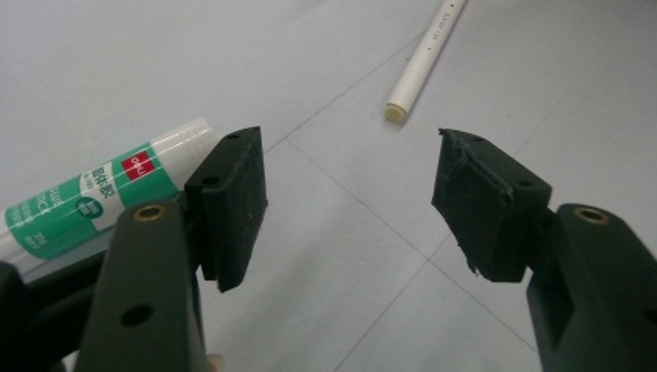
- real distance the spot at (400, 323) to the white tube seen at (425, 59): 5.6 in.
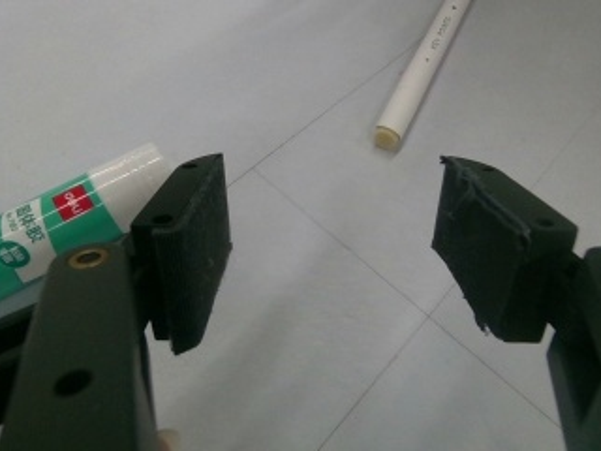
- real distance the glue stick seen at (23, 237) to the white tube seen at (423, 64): 7.1 in.
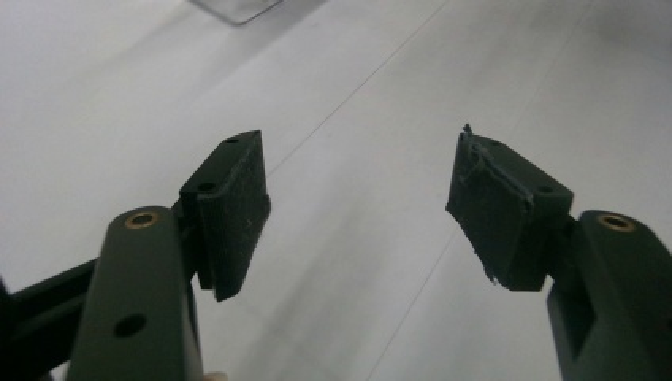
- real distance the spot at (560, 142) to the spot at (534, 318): 4.3 in.
